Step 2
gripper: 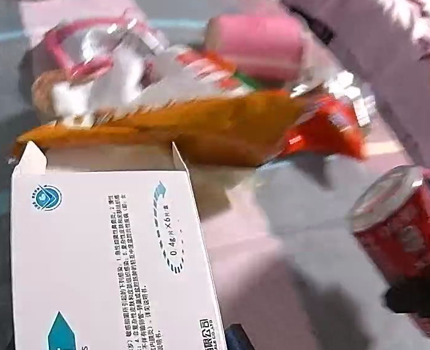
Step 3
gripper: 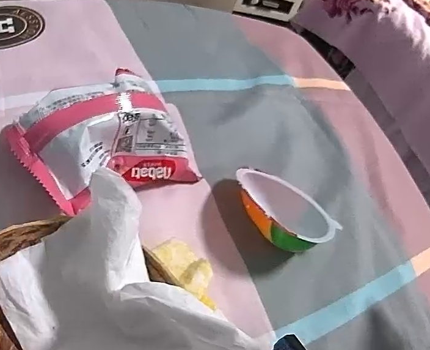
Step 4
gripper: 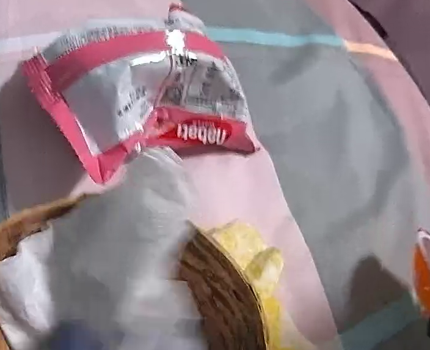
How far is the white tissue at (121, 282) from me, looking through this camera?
~10.2 cm
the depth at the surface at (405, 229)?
~22.4 cm
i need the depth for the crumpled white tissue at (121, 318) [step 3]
~12.4 cm
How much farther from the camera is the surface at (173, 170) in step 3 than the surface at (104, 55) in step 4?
8.3 cm
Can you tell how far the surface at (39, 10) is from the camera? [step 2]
~35.6 cm
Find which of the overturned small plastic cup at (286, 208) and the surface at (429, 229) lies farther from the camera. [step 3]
the surface at (429, 229)
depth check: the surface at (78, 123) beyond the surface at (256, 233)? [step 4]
no
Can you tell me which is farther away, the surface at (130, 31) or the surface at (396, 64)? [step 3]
the surface at (396, 64)
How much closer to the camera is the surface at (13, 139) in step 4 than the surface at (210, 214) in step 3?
7.8 cm
